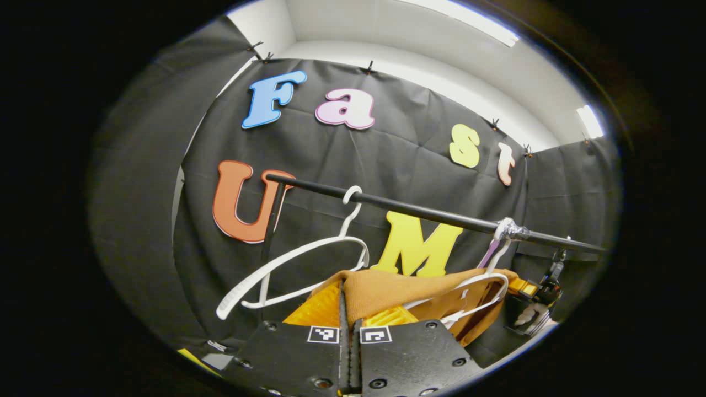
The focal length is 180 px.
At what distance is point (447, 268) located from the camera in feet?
2.005

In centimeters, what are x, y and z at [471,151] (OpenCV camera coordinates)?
(53.2, -25.6, 62.4)

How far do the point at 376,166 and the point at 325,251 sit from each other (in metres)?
0.359

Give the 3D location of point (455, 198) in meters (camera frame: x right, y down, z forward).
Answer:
(0.406, -0.020, 0.612)

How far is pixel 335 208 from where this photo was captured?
55.2 cm

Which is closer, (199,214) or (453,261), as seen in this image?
(199,214)

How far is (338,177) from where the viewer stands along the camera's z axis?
56.6 cm

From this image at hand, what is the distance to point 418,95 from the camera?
607 millimetres

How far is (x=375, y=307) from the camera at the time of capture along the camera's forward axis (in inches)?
3.61

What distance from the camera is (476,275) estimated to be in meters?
0.150

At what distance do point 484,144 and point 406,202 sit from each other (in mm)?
559

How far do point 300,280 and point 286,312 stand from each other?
20.5 centimetres

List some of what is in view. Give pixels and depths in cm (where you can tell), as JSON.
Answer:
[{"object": "empty white hanger", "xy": [287, 264]}, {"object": "black rail", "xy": [429, 213], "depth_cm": 21.0}, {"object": "brown garment", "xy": [397, 291], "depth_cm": 11.2}]

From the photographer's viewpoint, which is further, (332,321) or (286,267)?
(286,267)

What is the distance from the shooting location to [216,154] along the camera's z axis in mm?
490

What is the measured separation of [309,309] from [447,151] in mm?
733

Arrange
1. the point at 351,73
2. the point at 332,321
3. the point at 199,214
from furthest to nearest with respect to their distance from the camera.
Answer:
the point at 351,73 → the point at 199,214 → the point at 332,321

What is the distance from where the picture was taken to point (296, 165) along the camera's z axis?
55.0 centimetres
